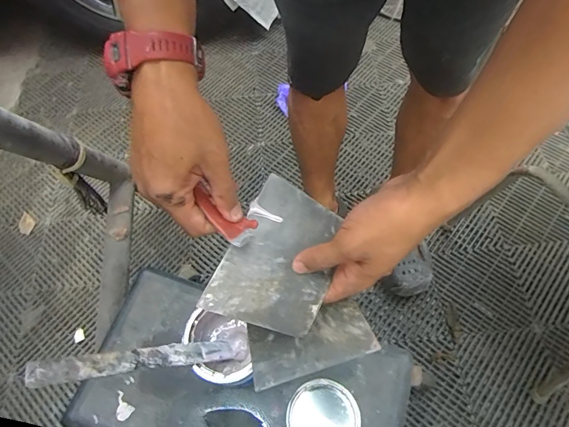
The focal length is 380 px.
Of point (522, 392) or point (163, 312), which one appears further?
point (522, 392)

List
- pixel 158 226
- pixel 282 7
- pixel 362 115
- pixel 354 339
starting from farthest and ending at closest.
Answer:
pixel 362 115, pixel 158 226, pixel 282 7, pixel 354 339

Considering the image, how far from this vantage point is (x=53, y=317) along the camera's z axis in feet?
3.029

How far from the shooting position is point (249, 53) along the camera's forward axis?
1337 mm

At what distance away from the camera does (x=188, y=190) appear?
31.9 centimetres

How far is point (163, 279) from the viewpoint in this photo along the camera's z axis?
2.052ft

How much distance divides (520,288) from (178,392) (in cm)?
82.3

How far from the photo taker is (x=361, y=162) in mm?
1123

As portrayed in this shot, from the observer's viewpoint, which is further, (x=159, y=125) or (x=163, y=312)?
(x=163, y=312)

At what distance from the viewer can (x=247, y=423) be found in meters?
0.535

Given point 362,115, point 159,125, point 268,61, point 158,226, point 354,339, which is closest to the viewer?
point 159,125

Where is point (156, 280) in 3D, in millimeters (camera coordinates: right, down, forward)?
(-209, 110, 622)

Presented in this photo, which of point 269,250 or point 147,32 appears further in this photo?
point 269,250

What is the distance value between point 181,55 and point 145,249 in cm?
78.5

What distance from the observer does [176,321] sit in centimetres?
60.1

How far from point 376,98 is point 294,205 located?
0.967 metres

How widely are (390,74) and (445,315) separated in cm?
79.3

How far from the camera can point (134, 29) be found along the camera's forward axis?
297mm

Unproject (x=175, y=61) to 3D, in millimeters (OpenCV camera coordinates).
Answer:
(-85, -119, 298)

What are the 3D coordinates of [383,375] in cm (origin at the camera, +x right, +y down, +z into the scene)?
(14.1, 23.1, 54.3)

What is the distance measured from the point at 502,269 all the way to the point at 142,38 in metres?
0.963

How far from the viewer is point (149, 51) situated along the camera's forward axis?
0.293m

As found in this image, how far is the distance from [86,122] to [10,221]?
379mm
